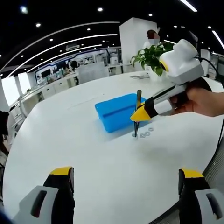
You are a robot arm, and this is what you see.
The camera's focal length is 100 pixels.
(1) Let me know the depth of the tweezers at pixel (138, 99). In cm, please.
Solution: about 21cm
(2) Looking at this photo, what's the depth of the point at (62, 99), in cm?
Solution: about 71cm
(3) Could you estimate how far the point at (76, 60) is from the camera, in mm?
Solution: about 4562mm
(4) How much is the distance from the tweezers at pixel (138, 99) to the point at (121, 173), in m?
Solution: about 0.17m
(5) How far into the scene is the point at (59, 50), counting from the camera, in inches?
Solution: about 160in
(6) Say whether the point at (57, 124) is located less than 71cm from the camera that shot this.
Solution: yes
